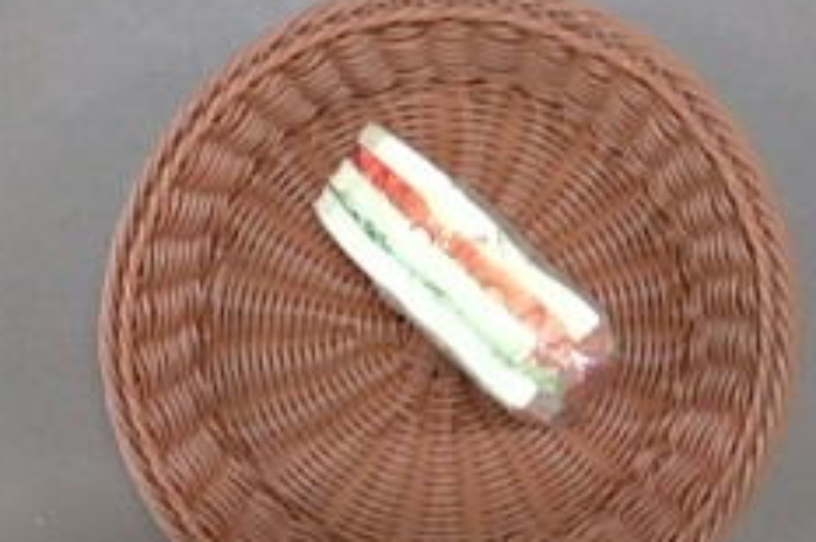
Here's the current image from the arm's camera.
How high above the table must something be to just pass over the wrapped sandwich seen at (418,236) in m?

It reaches 0.130 meters.

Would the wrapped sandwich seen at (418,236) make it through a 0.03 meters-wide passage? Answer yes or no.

No

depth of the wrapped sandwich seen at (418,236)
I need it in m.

Maybe 0.547 meters.

